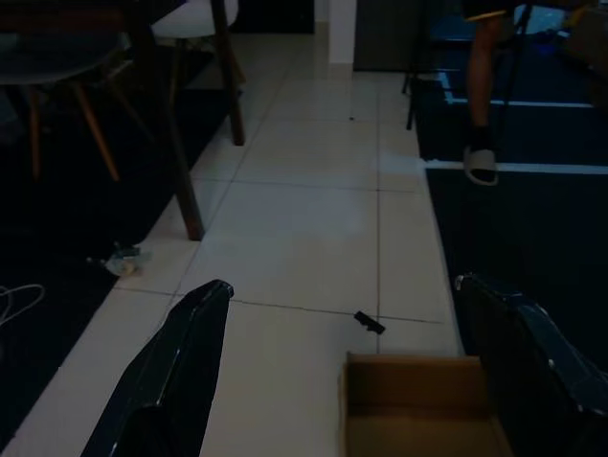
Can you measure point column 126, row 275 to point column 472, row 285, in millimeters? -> 1107
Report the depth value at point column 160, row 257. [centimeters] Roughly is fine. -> 113
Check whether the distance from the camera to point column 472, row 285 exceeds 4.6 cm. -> yes
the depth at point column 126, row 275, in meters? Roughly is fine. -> 1.07
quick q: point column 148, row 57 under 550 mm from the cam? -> no
